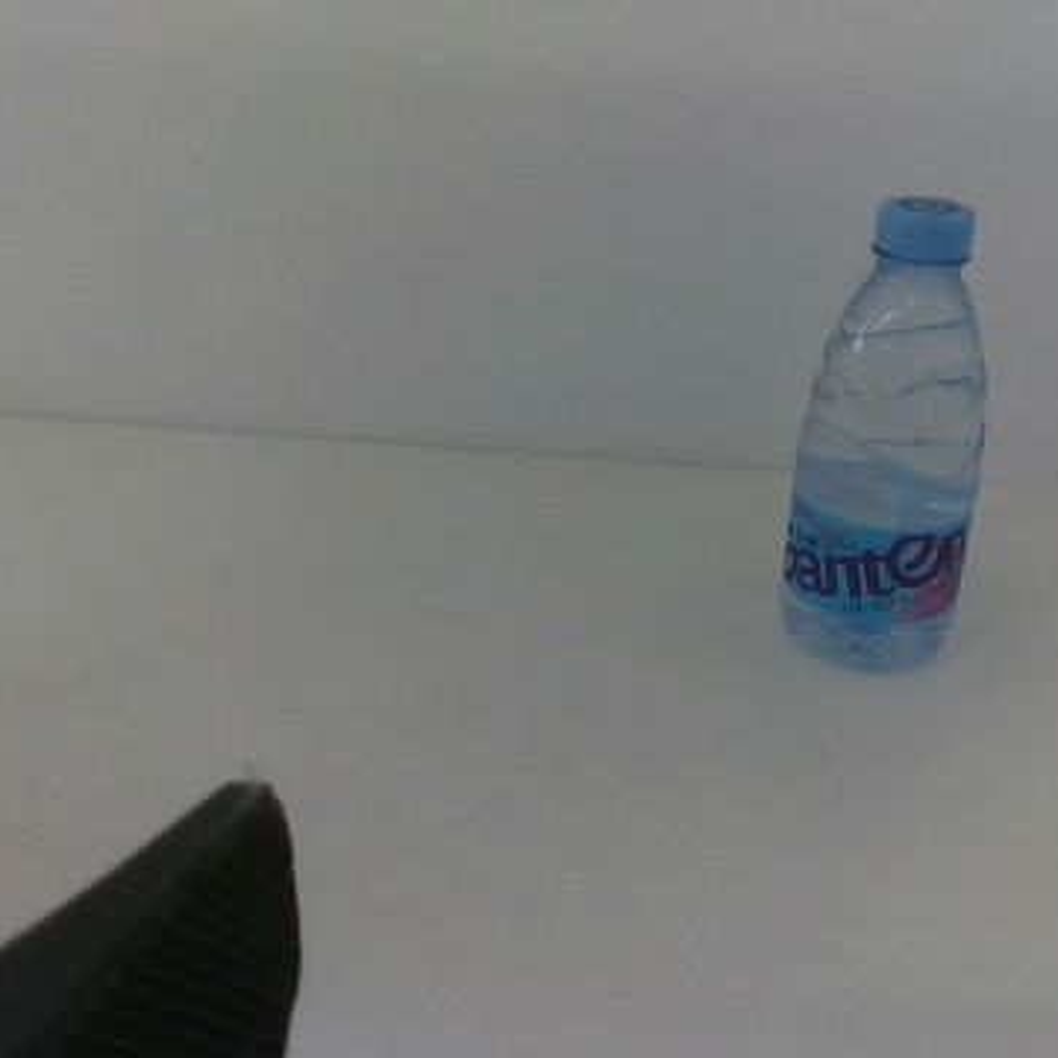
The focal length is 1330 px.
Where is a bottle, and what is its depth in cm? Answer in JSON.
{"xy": [889, 451], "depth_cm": 44.7}
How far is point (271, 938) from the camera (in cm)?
11.0
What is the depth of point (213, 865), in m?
0.099
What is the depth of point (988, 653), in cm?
51.5
